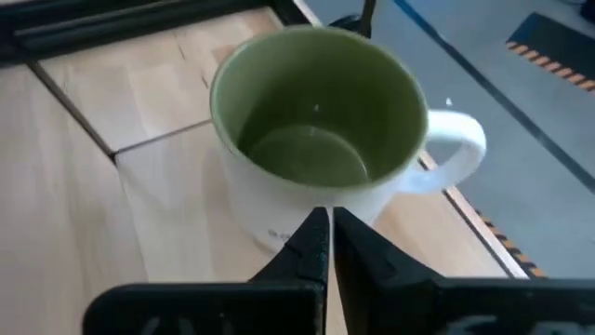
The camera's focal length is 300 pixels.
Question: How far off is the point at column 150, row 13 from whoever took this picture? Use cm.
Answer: 33.9 cm

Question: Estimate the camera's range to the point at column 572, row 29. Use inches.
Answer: 74.6 in

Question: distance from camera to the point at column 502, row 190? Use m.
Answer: 1.276 m

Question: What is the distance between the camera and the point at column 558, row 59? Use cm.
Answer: 175.4 cm

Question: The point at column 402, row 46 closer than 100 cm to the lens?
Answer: no

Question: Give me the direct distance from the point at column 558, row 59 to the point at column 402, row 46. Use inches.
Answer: 37.0 in

